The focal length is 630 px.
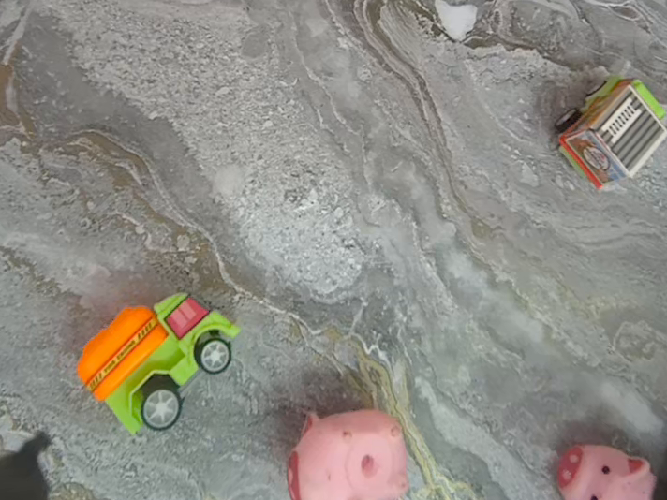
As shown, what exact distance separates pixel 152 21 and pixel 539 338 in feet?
0.682

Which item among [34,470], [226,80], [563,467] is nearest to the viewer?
[34,470]

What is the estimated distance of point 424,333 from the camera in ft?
0.894

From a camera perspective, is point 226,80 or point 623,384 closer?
point 226,80

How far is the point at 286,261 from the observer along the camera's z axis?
26.1 cm

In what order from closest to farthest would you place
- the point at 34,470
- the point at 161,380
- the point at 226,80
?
1. the point at 34,470
2. the point at 161,380
3. the point at 226,80

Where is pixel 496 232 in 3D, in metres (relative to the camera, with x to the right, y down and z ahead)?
(0.073, -0.009, 0.281)

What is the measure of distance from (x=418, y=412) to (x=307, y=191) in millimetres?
95

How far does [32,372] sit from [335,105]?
0.148m

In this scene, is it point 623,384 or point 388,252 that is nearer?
point 388,252

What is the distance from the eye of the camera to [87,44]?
0.245m

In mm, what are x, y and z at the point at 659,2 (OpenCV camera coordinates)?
(170, -121, 306)

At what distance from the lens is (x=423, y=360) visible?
272 mm

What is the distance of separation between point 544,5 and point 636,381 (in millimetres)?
168

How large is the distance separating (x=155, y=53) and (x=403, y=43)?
4.26 inches

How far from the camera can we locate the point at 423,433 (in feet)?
0.890

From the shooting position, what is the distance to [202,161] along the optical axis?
0.254m

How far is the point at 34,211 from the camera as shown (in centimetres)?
24.1

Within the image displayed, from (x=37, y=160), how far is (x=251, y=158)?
0.080 meters

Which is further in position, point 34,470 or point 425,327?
point 425,327

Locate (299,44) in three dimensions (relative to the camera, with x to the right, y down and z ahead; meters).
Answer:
(-0.014, -0.085, 0.264)

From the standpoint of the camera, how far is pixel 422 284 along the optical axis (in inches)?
10.75

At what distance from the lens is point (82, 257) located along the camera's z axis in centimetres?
24.4
